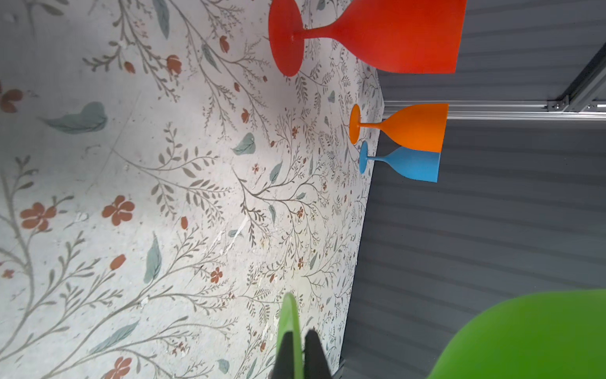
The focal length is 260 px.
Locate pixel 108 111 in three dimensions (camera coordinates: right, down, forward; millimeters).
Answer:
(-106, -40, 144)

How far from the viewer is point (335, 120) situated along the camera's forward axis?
1.500 feet

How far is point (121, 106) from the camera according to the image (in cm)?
14.9

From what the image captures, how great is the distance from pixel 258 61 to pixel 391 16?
12.0cm

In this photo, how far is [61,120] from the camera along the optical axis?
126 millimetres

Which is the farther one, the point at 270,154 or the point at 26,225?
the point at 270,154

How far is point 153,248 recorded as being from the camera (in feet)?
0.58

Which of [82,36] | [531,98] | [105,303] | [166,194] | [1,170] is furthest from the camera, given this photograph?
[531,98]

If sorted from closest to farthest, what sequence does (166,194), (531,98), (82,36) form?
(82,36), (166,194), (531,98)

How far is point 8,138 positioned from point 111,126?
4.2 centimetres

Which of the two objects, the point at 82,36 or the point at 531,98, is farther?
the point at 531,98

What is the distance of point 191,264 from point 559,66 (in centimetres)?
80.2

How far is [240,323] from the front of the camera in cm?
27.5

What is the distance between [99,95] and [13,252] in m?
0.08

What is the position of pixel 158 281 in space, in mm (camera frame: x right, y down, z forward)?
(-102, 61, 182)

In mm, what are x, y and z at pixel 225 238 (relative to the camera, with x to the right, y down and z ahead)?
(-71, 43, 240)

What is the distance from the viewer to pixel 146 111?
162 millimetres

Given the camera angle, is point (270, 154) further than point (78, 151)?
Yes

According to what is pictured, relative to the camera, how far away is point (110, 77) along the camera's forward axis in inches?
5.63

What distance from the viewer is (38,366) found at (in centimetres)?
12.7

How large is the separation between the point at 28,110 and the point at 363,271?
0.78m

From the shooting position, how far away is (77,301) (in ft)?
0.46

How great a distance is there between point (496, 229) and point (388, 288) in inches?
12.27
